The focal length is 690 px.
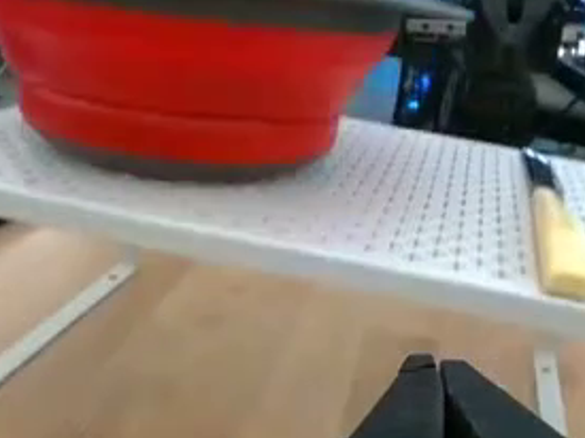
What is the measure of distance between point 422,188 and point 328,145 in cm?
5.1

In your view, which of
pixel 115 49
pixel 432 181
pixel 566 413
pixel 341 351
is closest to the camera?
pixel 115 49

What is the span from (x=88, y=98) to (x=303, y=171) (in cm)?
10.1

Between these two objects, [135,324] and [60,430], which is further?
[135,324]

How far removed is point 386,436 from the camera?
75mm

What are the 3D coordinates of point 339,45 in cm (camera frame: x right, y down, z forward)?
(1.8, -6.2, 25.3)

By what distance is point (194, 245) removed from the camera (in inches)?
9.78

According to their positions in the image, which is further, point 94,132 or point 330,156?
point 330,156

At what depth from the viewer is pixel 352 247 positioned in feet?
0.81

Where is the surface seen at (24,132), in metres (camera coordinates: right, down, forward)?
(-0.120, -0.038, 0.330)

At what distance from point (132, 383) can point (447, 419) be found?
333 mm

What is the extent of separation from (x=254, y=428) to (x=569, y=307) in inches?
7.81

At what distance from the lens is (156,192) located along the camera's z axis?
0.908 feet

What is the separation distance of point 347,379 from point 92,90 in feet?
0.75

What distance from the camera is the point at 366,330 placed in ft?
1.53

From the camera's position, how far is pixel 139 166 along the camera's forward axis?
11.31 inches

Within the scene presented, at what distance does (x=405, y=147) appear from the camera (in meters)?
0.39

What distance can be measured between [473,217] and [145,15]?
0.15 metres

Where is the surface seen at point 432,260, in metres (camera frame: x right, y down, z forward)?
(0.051, 0.015, 0.243)

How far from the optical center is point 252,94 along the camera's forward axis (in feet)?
0.86

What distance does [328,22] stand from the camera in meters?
0.24

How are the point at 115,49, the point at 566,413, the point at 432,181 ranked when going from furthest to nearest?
the point at 566,413 → the point at 432,181 → the point at 115,49

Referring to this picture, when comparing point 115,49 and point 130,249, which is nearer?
point 115,49
